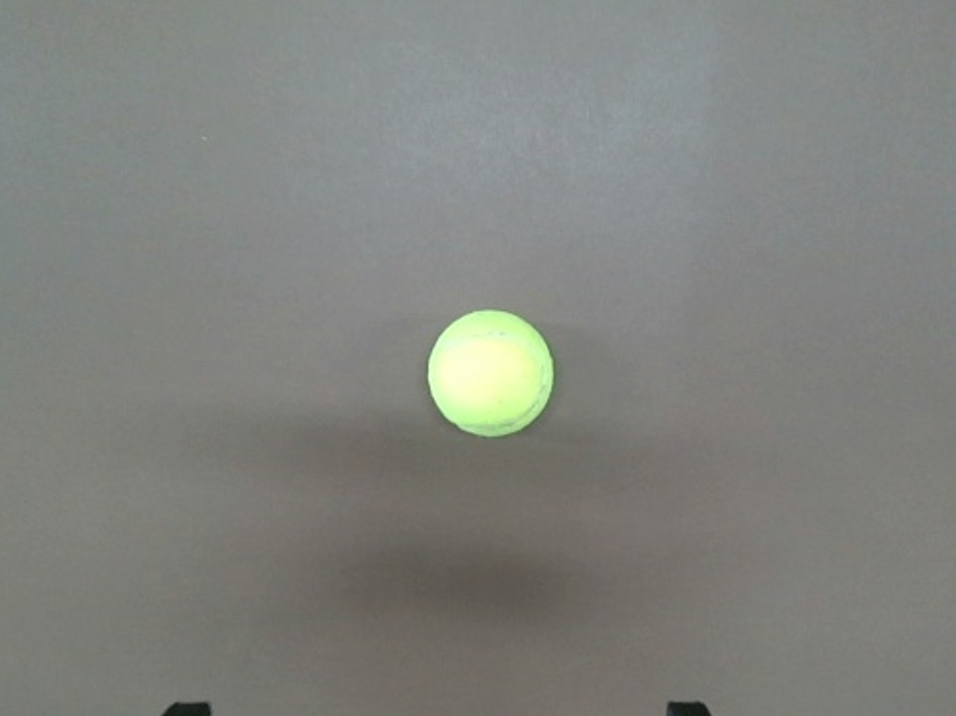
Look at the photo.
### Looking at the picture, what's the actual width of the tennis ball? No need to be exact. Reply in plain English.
That'd be about 63 mm.

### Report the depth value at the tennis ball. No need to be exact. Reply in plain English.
That's 384 mm.

